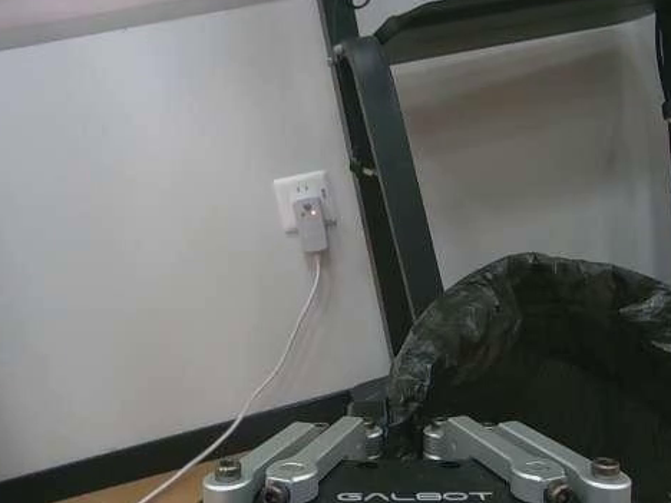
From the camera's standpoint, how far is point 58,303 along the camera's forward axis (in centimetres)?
88.9

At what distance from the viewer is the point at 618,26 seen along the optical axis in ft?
3.051

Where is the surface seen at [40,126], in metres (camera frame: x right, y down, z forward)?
(-0.425, -0.179, 0.847)

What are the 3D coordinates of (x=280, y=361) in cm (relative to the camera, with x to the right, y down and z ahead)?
(-9.1, 18.5, 94.2)

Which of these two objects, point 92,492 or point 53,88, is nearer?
point 53,88

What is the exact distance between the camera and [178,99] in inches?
34.03

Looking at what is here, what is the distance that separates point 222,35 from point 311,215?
29.5cm

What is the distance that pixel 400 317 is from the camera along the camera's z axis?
2.672 feet

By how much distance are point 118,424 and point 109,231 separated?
0.319 m

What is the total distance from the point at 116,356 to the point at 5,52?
46.7 centimetres

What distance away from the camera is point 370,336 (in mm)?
957

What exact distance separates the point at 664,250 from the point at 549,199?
0.826ft

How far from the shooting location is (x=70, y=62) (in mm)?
839

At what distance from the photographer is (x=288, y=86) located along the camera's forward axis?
2.887 ft

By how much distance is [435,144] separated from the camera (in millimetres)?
923

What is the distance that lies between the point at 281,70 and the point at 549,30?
1.303ft

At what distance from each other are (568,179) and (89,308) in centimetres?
81.7

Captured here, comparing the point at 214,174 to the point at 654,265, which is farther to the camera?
the point at 654,265

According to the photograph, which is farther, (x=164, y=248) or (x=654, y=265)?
(x=654, y=265)

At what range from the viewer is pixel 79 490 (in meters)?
0.927

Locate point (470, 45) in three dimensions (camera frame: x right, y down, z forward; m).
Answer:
(0.191, -0.290, 0.798)
